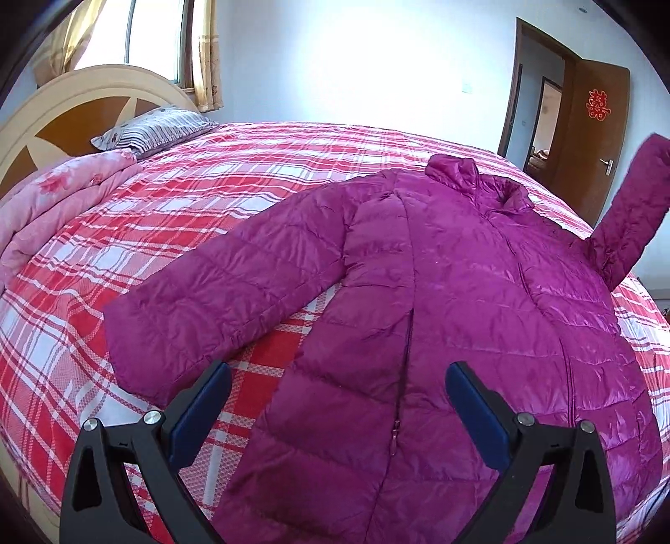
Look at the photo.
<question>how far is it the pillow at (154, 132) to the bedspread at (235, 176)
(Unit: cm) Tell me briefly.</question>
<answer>Roughly 69.0 centimetres.</answer>
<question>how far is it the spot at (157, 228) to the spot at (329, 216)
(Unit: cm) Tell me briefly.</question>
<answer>Roughly 24.3 centimetres.</answer>
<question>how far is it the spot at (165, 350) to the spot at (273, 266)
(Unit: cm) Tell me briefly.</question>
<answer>Roughly 11.8 centimetres.</answer>
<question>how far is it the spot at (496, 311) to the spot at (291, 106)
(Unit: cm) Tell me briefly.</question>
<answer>Roughly 210.8 centimetres.</answer>
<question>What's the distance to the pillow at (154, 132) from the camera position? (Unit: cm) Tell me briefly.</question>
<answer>Maybe 68.0 centimetres.</answer>
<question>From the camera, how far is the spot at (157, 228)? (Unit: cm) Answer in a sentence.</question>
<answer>Its depth is about 29.0 centimetres.</answer>
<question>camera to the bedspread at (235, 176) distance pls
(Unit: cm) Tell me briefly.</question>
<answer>44.0 centimetres.</answer>
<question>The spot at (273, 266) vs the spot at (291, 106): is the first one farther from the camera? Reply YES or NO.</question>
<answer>NO</answer>
